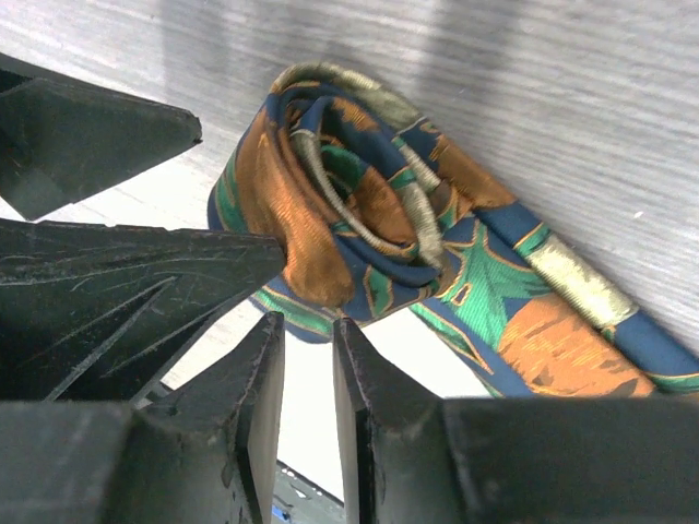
Q1. At what distance from the camera does the point at (695, 255) appear?
A1. 14.7 centimetres

Q2. Does the point at (673, 268) sit beyond the 6 centimetres mark from the camera?
A2. yes

Q3. How much distance separates the camera from the point at (307, 382)?
A3. 26.7 centimetres

Q4. The point at (576, 116) or the point at (153, 139): which one is farther away from the camera?
A4. the point at (153, 139)

Q5. Along the viewing direction, how far away is the point at (274, 126)?
A5. 14.1 centimetres

